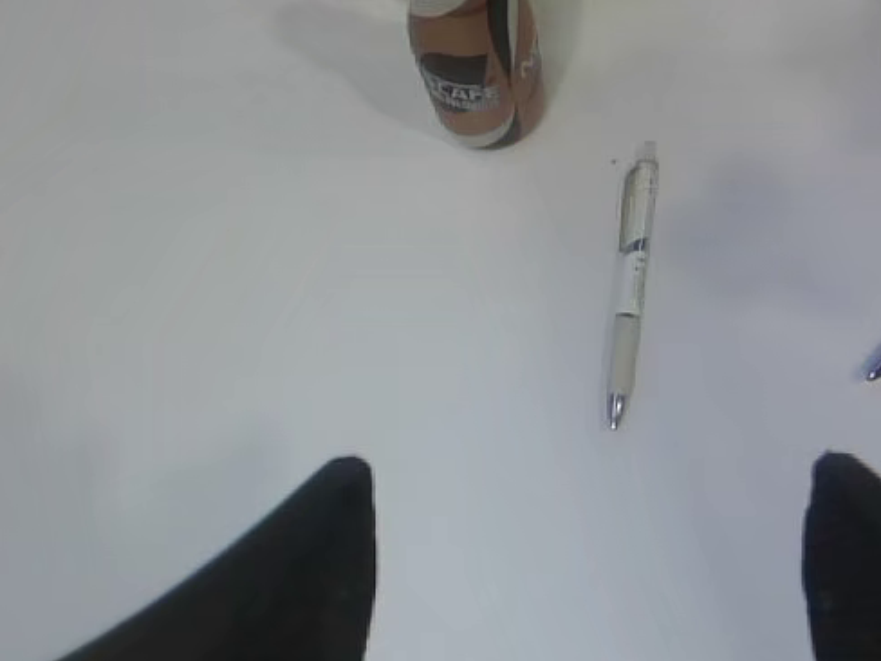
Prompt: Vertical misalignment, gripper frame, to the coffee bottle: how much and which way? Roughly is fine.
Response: Up 5 cm

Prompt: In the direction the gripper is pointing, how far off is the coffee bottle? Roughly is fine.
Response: 28 cm

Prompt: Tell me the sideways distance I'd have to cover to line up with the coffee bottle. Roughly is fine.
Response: Left 5 cm

